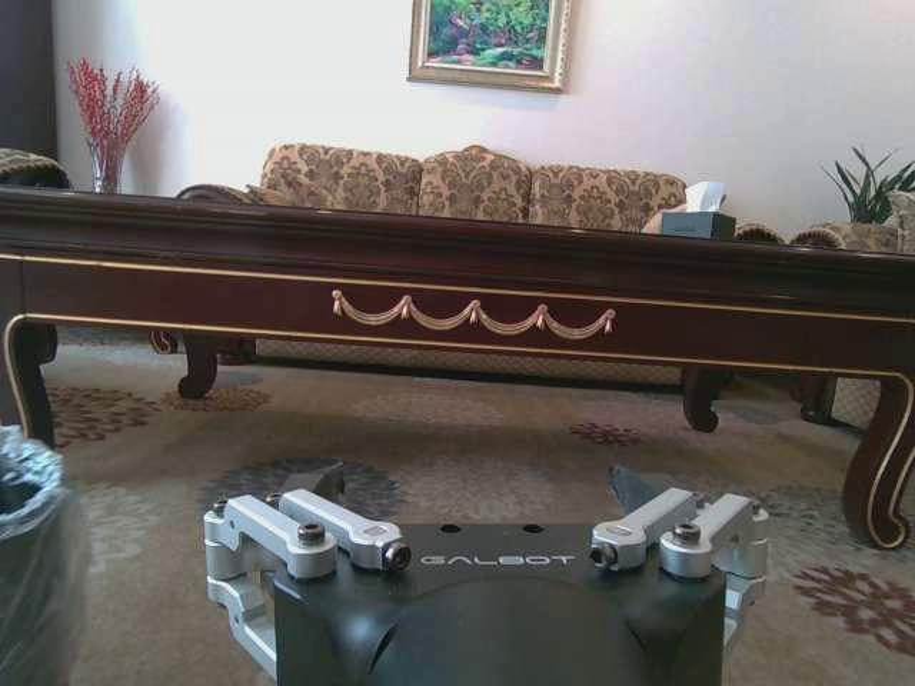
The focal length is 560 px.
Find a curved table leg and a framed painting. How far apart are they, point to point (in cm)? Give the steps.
Curved table leg: at (881, 465), depth ≈ 95.0 cm
Framed painting: at (501, 43), depth ≈ 280.1 cm
Gap across the image ≈ 179.8 cm
Depth gap = 280.1 - 95.0 = 185.1 cm
Straight-line distance = sqrt(gap across the image^2 + depth gap^2) = sqrt(179.8^2 + 185.1^2) = 258.1 cm
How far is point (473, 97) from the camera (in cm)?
284.9
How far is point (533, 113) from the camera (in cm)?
286.2
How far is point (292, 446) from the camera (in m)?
1.29
